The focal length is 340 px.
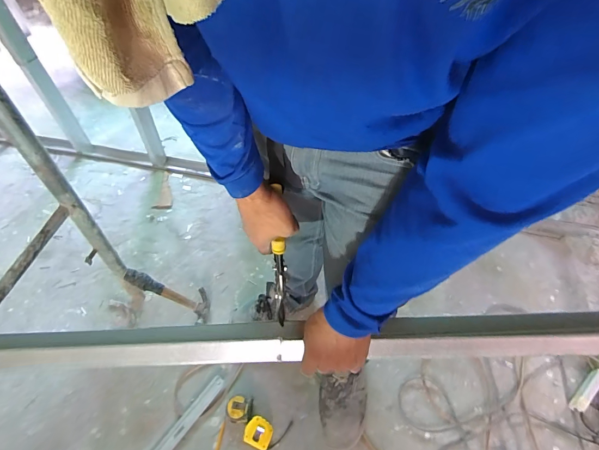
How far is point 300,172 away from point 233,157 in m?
0.10

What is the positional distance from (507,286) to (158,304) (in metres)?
1.20

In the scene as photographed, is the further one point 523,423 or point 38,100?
point 38,100

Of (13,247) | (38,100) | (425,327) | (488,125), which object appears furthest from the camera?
(38,100)

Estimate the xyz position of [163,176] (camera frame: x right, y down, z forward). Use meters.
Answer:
(-0.604, -0.216, 1.494)

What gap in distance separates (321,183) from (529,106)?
297 mm

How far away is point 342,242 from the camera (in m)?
0.48

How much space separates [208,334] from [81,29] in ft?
1.58

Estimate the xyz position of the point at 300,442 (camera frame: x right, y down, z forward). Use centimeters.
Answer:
(0.2, 57.6, 89.4)

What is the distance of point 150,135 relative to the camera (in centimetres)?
145.2

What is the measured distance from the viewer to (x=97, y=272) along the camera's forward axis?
1195 mm

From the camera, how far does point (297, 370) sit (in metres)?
0.99

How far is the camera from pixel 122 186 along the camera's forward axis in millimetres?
1454

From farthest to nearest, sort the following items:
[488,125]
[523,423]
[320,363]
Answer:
[523,423], [320,363], [488,125]

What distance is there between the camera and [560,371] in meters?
0.98

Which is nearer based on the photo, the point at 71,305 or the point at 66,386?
the point at 66,386

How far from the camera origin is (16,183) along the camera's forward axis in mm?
1411

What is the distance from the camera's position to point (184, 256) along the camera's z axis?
124.2 cm

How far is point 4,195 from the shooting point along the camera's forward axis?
1.41 metres

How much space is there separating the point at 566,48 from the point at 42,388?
4.300 ft

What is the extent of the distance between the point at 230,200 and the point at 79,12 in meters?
1.23

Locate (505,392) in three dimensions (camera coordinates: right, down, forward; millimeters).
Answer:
(582, 473, 950)
